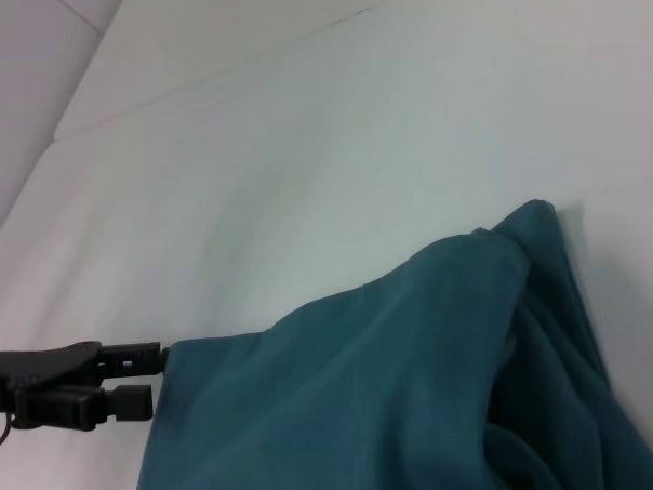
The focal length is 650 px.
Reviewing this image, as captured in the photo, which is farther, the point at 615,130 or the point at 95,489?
the point at 95,489

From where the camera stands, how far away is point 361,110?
459mm

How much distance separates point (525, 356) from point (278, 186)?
0.257 metres

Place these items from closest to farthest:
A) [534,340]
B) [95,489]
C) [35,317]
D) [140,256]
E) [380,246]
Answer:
[534,340]
[380,246]
[95,489]
[140,256]
[35,317]

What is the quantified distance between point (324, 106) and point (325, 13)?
12.1 centimetres

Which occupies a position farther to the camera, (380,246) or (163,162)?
(163,162)

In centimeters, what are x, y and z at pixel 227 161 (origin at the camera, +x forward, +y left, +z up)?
(55.6, 8.3, 7.0)

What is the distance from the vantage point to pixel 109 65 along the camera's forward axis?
94.0 cm

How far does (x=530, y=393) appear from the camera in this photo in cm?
26.2

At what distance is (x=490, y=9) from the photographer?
420 millimetres

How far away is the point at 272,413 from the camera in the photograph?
344 millimetres

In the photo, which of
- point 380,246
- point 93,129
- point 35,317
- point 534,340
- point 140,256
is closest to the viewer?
point 534,340

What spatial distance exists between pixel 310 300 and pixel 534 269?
0.144 metres

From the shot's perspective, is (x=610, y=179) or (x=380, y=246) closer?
(x=610, y=179)

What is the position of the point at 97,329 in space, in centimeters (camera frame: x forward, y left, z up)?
(56.2, 19.4, -7.2)

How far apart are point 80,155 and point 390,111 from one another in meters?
0.529

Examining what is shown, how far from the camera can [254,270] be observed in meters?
0.447

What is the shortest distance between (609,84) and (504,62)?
7.5 cm

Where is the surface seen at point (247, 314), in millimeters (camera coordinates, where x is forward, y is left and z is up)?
(426, 52, -45)

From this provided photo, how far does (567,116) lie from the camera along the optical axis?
1.088 feet

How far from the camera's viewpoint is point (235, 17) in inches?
27.84

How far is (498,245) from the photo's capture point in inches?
11.86

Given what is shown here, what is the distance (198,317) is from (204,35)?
1.321 feet
